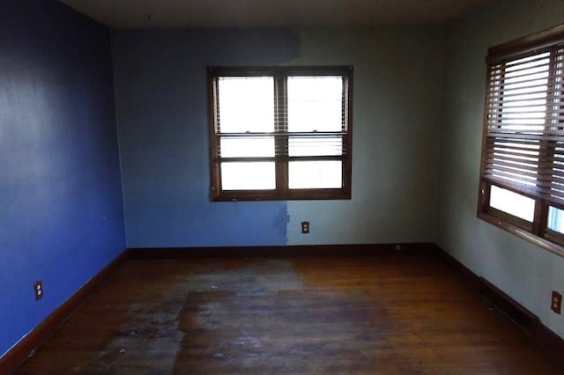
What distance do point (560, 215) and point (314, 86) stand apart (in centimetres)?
243

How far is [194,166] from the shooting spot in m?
4.13

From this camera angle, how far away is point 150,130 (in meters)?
4.06

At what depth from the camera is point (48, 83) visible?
9.18ft

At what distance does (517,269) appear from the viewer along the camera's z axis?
9.25 ft

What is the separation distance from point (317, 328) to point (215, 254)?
1800 millimetres

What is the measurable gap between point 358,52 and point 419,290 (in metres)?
2.37

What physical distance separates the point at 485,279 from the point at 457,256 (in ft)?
1.72

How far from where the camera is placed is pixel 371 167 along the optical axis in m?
4.16

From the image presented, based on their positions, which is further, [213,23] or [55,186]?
[213,23]

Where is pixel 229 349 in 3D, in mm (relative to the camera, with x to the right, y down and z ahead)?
(-341, 1056, 2551)

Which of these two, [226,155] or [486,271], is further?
[226,155]

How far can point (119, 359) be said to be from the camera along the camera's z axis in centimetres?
246

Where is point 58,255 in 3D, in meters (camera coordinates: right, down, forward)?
(-1.65, 0.51, 2.90)

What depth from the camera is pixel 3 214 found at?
2334mm

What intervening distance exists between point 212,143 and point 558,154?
9.67 feet

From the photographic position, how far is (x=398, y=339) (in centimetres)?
264

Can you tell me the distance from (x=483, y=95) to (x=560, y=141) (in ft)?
3.30

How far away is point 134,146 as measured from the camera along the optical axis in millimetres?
4086

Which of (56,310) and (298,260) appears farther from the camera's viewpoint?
(298,260)

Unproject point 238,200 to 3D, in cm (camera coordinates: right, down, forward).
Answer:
(-47, 14, 419)
